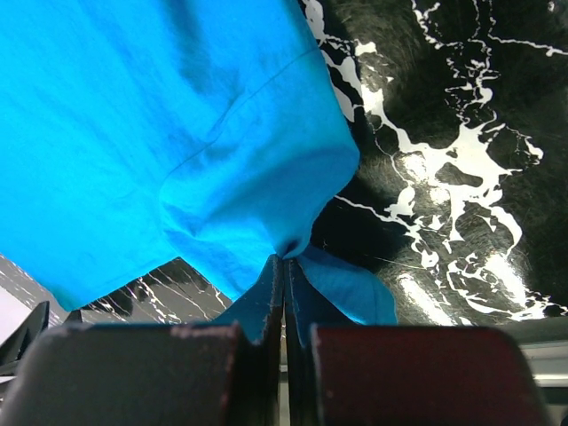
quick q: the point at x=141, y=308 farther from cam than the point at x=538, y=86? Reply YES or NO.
YES
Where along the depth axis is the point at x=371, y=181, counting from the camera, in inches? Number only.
6.3
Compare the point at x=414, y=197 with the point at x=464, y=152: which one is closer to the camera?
point at x=464, y=152
